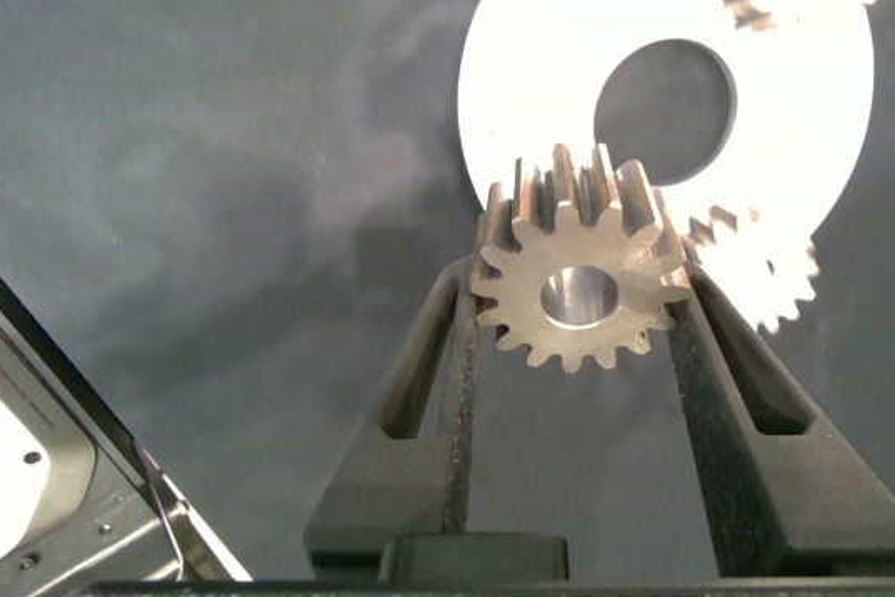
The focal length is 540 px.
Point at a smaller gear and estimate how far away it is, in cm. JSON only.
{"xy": [757, 260], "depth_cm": 17.2}
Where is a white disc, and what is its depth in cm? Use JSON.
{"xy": [547, 47], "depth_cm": 17.5}
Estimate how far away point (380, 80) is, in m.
0.18
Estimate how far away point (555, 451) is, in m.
0.24
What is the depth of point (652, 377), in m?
0.23
